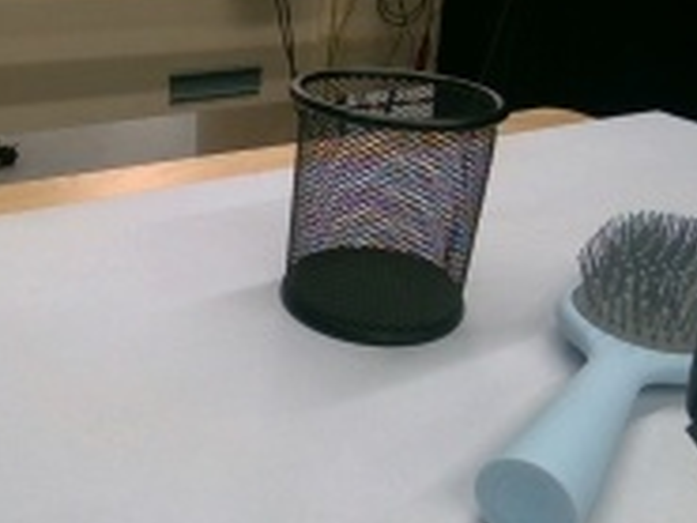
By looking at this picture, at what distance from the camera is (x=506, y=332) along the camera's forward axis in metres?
0.37

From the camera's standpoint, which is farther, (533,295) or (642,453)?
(533,295)

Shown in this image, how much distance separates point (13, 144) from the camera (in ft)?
7.04

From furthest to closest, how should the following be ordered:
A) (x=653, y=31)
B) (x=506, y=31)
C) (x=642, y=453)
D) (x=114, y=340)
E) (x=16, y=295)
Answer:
(x=506, y=31) > (x=653, y=31) > (x=16, y=295) > (x=114, y=340) > (x=642, y=453)

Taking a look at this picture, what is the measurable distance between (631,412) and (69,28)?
132.2 cm

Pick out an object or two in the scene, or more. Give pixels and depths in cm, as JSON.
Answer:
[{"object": "cup", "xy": [389, 205], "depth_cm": 32.7}, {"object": "brush", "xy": [604, 374], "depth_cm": 30.6}]

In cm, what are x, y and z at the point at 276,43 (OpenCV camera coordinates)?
(-14.9, -45.0, 166.1)

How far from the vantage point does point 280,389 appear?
312 millimetres

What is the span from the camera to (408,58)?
1835 millimetres

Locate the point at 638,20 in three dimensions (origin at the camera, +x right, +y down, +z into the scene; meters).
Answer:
(0.434, -0.368, 1.306)

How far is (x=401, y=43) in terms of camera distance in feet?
5.93

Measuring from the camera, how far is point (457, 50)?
163.0 cm

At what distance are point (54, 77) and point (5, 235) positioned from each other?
113.1cm

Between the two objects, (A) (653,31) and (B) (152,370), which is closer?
(B) (152,370)

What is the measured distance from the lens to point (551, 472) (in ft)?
0.80

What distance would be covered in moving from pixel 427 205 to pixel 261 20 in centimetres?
138.5

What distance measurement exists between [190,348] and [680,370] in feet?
0.62

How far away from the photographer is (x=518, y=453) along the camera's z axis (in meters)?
0.25
